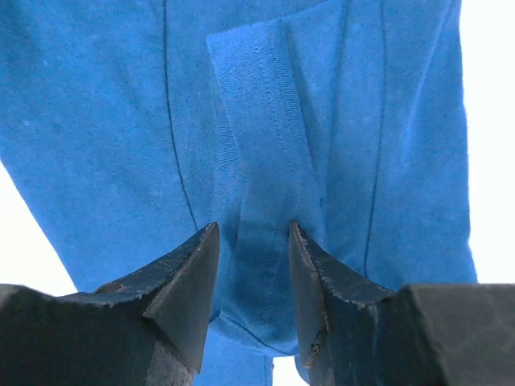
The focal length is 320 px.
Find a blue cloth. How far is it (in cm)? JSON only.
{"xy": [158, 120], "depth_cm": 14.2}
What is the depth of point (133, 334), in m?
0.056
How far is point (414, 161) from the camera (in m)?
0.162
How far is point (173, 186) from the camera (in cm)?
15.3
